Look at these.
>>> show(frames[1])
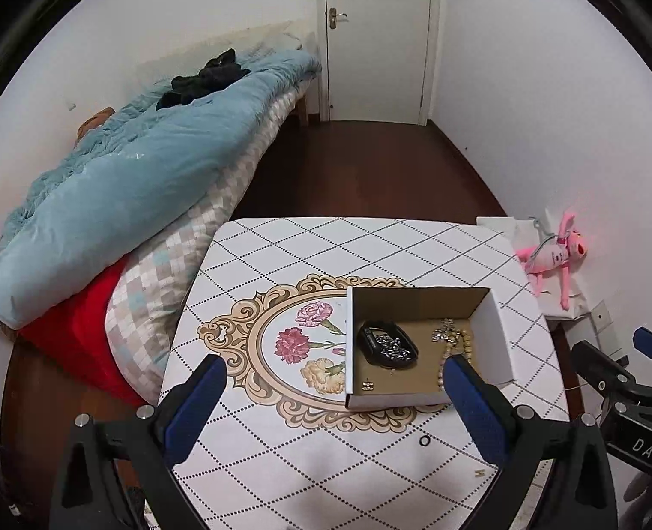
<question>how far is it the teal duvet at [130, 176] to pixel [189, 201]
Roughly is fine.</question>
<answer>Best guess: 14 cm.</answer>
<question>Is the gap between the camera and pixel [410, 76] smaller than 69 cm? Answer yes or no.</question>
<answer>no</answer>
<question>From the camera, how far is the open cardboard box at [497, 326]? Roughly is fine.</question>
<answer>Roughly 24 cm.</answer>
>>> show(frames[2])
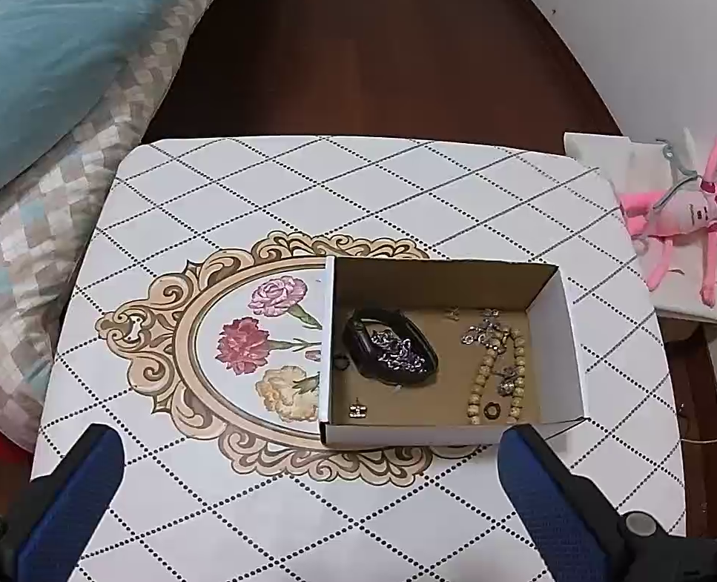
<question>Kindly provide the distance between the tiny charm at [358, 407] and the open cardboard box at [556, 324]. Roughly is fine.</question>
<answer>Roughly 16 cm.</answer>
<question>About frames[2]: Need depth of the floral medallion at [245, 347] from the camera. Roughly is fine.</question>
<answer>About 34 cm from the camera.</answer>
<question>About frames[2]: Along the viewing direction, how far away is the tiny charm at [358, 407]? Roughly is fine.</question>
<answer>32 cm.</answer>
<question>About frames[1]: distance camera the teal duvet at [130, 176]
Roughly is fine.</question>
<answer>Maybe 33 cm.</answer>
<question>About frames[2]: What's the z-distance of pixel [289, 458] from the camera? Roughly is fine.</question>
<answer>Pixel [289, 458] sits about 30 cm away.</answer>
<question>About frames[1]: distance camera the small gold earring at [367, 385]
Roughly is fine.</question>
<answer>It's about 27 cm away.</answer>
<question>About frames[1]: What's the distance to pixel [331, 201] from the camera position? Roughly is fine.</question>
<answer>That's 120 cm.</answer>
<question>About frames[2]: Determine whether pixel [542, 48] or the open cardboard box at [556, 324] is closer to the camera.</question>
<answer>The open cardboard box at [556, 324] sits closer.</answer>
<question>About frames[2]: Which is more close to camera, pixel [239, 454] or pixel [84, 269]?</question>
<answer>Pixel [239, 454] is closer to the camera.</answer>
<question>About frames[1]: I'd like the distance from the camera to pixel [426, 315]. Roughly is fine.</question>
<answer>31 cm or so.</answer>
